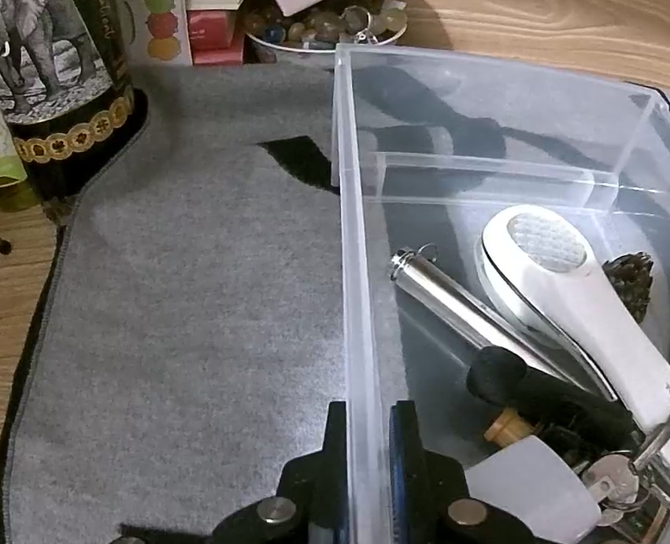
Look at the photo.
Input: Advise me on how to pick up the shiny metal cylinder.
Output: Grip it firmly across its narrow width, since its smooth surface may slip, and lift it clear of the items beside it.
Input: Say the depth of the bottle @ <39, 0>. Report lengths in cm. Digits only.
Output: 14.1
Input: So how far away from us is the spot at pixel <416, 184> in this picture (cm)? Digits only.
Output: 23.6
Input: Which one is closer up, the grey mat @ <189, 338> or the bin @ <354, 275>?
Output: bin
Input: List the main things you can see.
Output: There is a clear plastic bin holding a metal cylinder, a white handheld object, a black-handled item and some keys, on a grey mat near a bowl of round stones and a bottle with an elephant picture.
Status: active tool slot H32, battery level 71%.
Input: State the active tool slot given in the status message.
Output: The active tool slot is H32.
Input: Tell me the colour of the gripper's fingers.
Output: Black
